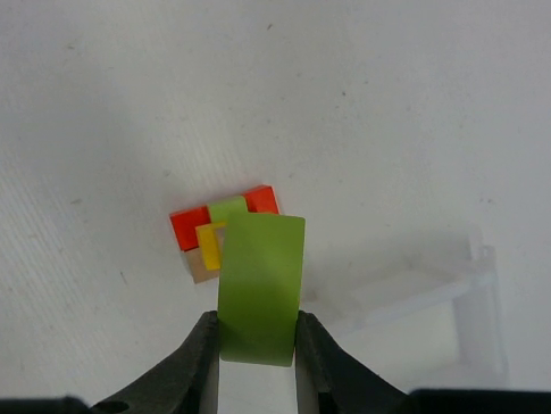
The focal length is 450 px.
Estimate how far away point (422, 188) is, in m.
0.373
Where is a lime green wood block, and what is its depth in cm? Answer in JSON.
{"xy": [260, 283], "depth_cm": 14.4}
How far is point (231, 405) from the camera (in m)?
0.369
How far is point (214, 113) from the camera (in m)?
0.323
